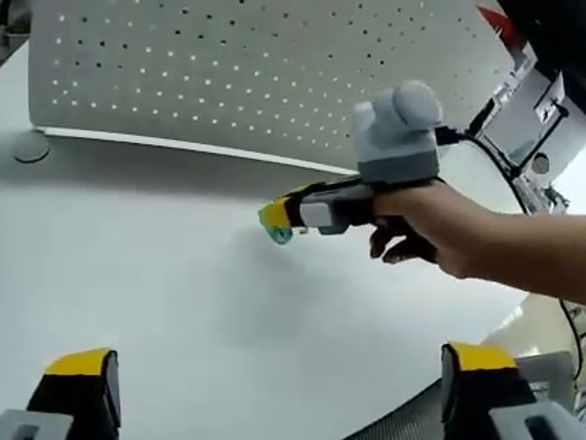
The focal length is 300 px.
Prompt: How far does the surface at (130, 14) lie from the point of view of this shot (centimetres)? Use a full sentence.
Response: From the lens, the surface at (130, 14) is about 21.1 cm away.

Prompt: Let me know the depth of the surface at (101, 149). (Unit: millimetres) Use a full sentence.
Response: From where the picture was taken, the surface at (101, 149) is about 302 mm away.

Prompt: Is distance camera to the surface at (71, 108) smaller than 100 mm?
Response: nope

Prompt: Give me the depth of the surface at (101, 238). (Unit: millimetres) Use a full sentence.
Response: Along the camera's viewing axis, the surface at (101, 238) is 241 mm out.

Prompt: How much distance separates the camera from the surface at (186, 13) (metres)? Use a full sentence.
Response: The distance from the camera to the surface at (186, 13) is 0.234 m.

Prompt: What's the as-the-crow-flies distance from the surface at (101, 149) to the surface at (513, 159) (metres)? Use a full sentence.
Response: The direct distance between the surface at (101, 149) and the surface at (513, 159) works out to 2.412 m.

